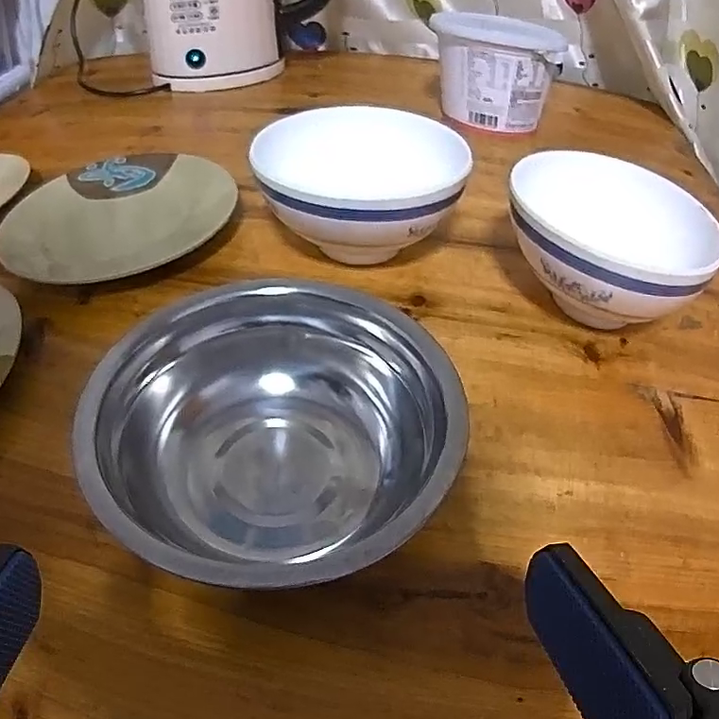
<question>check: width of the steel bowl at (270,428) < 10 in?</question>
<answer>Yes.</answer>
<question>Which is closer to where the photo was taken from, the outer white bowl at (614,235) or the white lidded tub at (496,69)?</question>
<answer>outer white bowl</answer>
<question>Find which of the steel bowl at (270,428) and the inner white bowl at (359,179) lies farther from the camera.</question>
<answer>inner white bowl</answer>
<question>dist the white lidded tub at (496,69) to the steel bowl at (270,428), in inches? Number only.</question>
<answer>13.8</answer>
